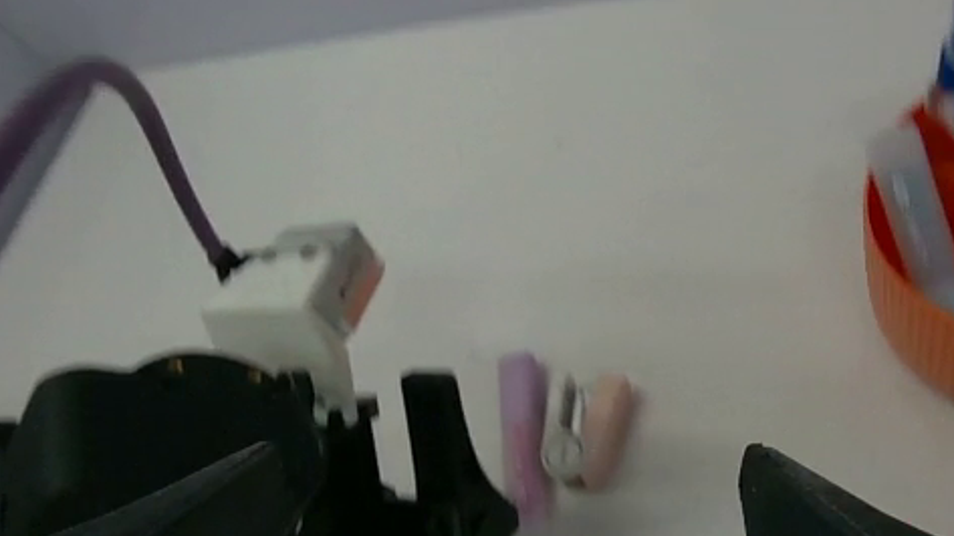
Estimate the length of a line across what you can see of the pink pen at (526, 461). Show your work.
Physical size ≈ 10.0 cm
Opposite edges: (521, 353), (529, 522)
Size in pixels = √((529 - 521)² + (522 - 353)²) = 169 px
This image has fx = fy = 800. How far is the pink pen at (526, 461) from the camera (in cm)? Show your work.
Distance = focal length × physical size / size in pixels = 800 × 10.0 / 169 = 47.3 cm
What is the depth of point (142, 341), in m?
0.629
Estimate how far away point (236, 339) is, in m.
0.290
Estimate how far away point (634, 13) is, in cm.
59.7
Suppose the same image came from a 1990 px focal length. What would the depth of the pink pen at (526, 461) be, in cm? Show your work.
Distance = focal length × physical size / size in pixels = 1990 × 10.0 / 169 = 117.8 cm
